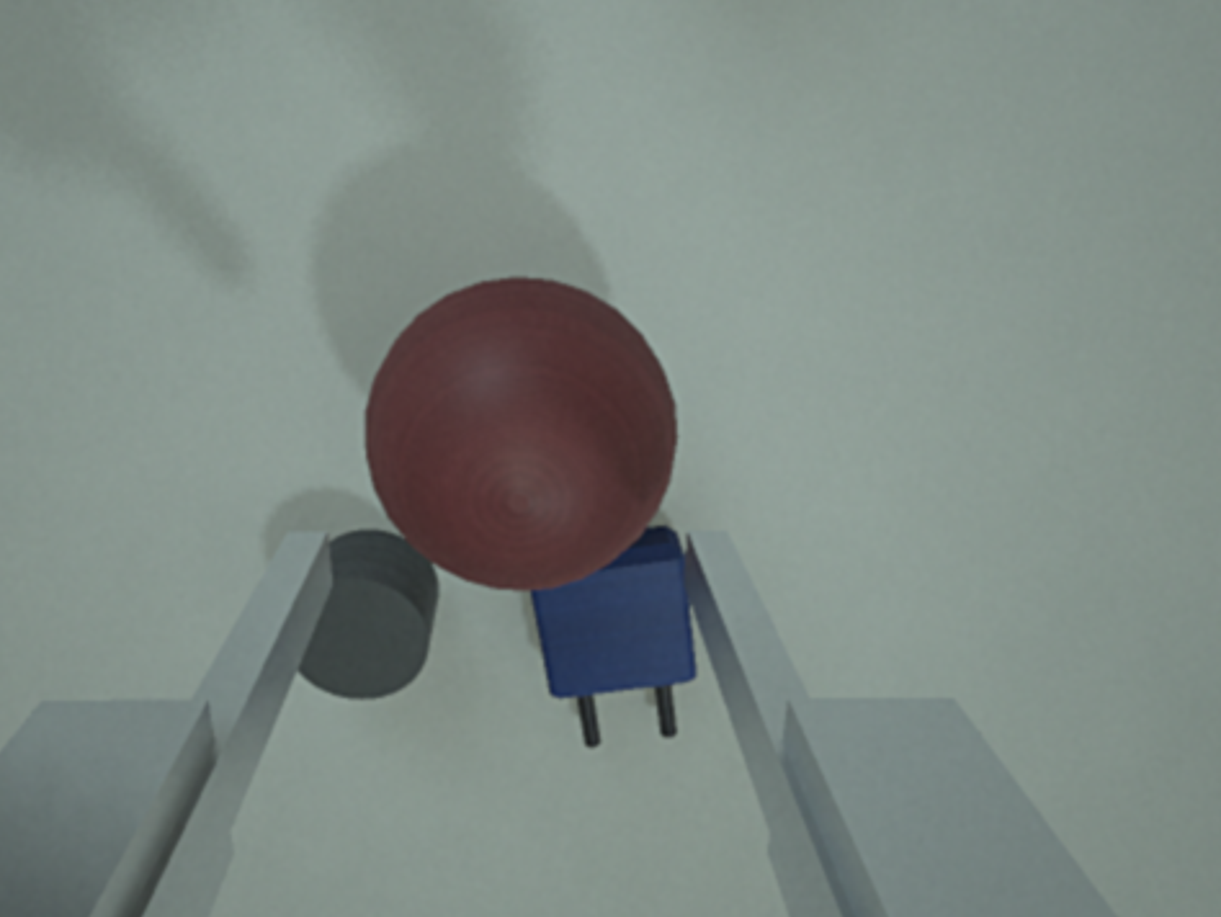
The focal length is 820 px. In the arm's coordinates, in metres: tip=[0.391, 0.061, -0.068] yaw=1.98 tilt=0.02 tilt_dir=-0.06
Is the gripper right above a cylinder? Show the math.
Cylinder: pixel (372, 616)
Where the gripper would land: (508, 542)
Offset right in the image: about -0.030 m
Offset up in the image: about -0.038 m
Image right, in the arm's axes = (cos(yaw), sin(yaw)) = (cos(1.98), sin(1.98)) = (-0.398, 0.917)
Image up, in the arm's axes = (-sin(yaw), cos(yaw)) = (-0.917, -0.398)
Move = offset right * image right + offset up * image up = -0.030 * (-0.398, 0.917) + (-0.038) * (-0.917, -0.398) = (0.047, -0.012) m
Goal = tip + move = (0.391, 0.061) + (0.047, -0.012) = (0.438, 0.049) m
Distance to move = sqrt(0.047^2 + (-0.012)^2) = 0.049 m
Lined up (within 0.02 m)? 0.049 >= 0.02, so no
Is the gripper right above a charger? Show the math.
Charger: pixel (622, 629)
Where the gripper would land: (508, 542)
Offset right in the image: about 0.024 m
Offset up in the image: about -0.047 m
Image right, in the arm's axes = (cos(yaw), sin(yaw)) = (cos(1.98), sin(1.98)) = (-0.398, 0.917)
Image up, in the arm's axes = (-sin(yaw), cos(yaw)) = (-0.917, -0.398)
Move = offset right * image right + offset up * image up = 0.024 * (-0.398, 0.917) + (-0.047) * (-0.917, -0.398) = (0.034, 0.041) m
Goal = tip + move = (0.391, 0.061) + (0.034, 0.041) = (0.425, 0.102) m
Distance to move = sqrt(0.034^2 + 0.041^2) = 0.053 m
Lined up (within 0.02 m)? 0.053 >= 0.02, so no
